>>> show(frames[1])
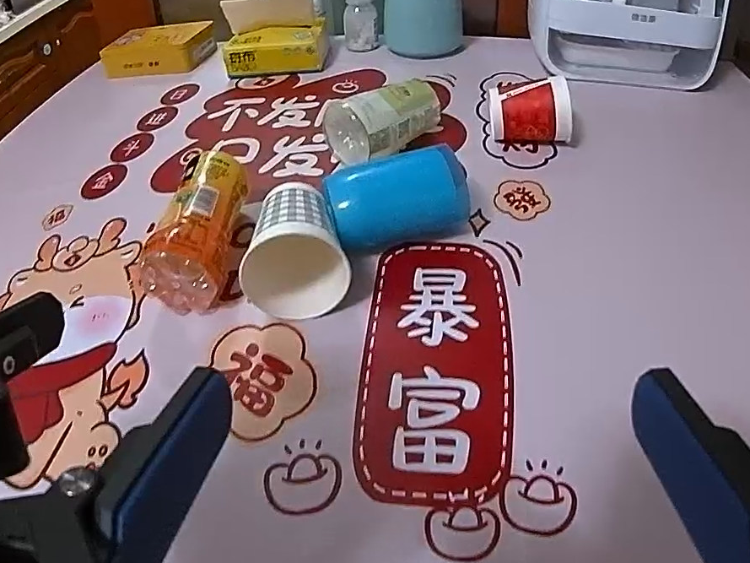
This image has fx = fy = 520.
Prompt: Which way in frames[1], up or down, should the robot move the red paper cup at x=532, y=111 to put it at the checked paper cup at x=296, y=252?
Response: down

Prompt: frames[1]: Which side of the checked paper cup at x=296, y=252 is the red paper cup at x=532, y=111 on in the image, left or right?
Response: right

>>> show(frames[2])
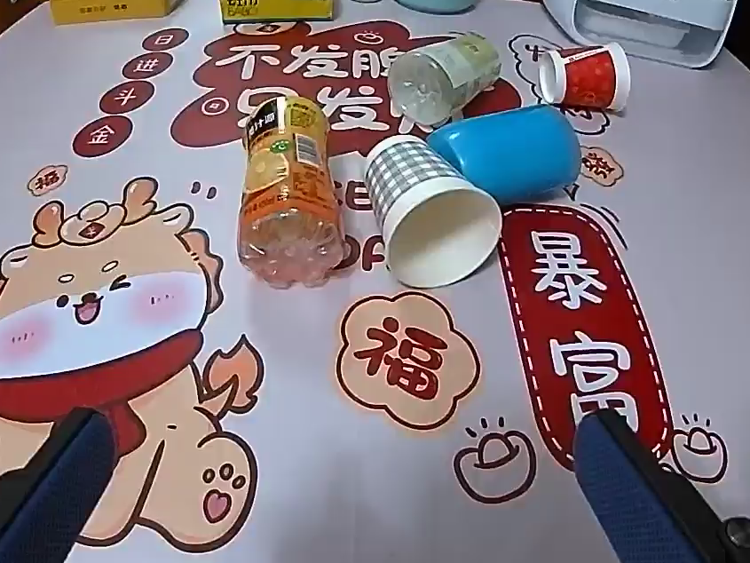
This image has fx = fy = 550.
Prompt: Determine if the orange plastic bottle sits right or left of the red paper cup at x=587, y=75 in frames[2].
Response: left

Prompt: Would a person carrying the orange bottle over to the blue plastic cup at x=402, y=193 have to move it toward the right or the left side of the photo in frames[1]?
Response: right

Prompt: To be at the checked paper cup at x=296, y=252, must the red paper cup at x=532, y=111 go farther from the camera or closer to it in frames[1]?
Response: closer

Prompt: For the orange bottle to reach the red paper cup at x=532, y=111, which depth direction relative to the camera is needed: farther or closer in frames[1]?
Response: farther

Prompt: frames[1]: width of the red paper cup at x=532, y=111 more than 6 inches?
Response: No

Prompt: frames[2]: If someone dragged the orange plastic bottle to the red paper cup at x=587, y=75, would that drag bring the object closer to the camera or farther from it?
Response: farther

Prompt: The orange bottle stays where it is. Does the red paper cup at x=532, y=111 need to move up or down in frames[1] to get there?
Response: down

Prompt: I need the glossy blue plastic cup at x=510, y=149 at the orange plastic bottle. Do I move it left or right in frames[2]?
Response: left

